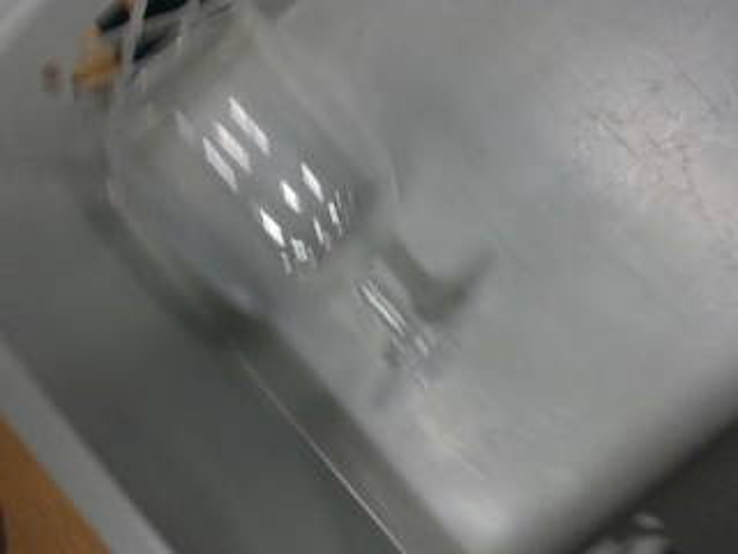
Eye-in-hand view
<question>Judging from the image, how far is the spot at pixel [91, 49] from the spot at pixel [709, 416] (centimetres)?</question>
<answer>~27.9 centimetres</answer>
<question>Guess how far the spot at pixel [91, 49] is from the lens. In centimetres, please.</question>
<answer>~23.9 centimetres</answer>
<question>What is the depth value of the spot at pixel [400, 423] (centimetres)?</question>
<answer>~31.9 centimetres</answer>
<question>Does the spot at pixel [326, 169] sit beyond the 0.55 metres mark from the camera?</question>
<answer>nope</answer>
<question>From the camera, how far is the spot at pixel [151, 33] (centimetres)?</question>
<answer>~25.4 centimetres</answer>
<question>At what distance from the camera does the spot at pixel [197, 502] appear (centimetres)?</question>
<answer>~23.7 centimetres</answer>
